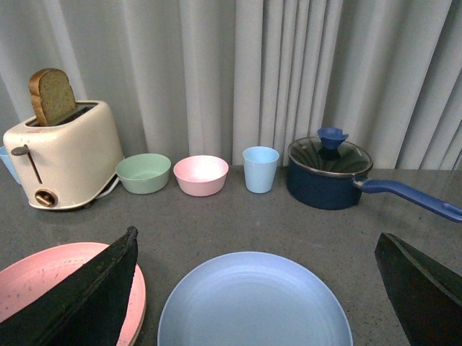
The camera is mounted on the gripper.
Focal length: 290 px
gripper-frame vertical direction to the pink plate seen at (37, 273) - Down.
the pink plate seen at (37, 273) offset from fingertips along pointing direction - 20.1 cm.
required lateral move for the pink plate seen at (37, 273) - Left.
